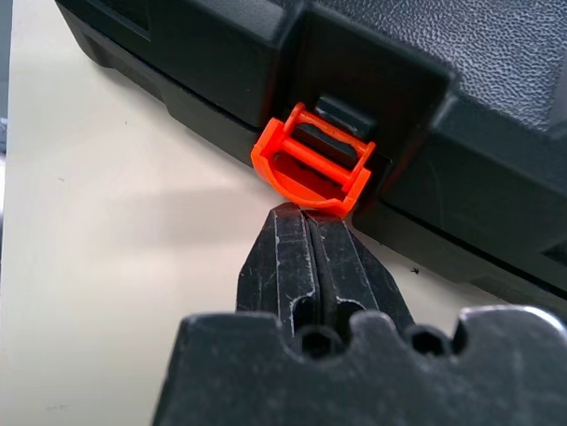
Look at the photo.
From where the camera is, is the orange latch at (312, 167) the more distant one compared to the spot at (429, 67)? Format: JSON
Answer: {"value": true}
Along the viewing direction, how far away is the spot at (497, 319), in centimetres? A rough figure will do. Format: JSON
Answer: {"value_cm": 5}
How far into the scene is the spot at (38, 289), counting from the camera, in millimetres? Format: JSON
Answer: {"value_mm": 111}
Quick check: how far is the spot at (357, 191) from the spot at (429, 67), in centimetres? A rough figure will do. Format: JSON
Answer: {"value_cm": 3}
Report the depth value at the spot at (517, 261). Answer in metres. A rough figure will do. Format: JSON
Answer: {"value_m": 0.09}
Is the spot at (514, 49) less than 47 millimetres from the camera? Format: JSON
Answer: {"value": false}
